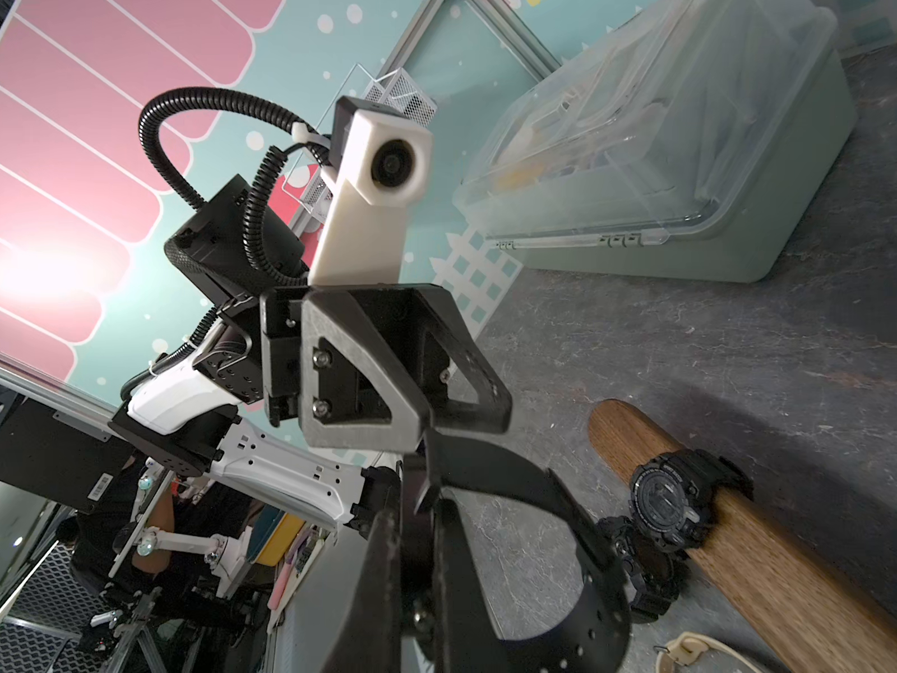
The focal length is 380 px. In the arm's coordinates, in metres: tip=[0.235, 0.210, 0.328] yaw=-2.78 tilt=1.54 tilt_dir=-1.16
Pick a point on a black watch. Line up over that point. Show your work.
Black watch: at (673, 484)
Spot straight below the gripper: (574, 628)
Error right in the picture: about 0.016 m
Error up in the picture: about 0.118 m
Picture right, in the arm's axes = (cos(yaw), sin(yaw)) = (cos(-2.78), sin(-2.78)) = (-0.935, -0.354)
Picture up, in the arm's axes = (-sin(yaw), cos(yaw)) = (0.354, -0.935)
Move = error right * picture right + error up * picture up = 0.016 * (-0.935, -0.354) + 0.118 * (0.354, -0.935) = (0.027, -0.116) m
Target = tip + move = (0.235, 0.210) + (0.027, -0.116) = (0.262, 0.094) m
Length of the move = sqrt(0.027^2 + (-0.116)^2) = 0.119 m
Lined up already (within 0.02 m)? 0.119 >= 0.02, so no
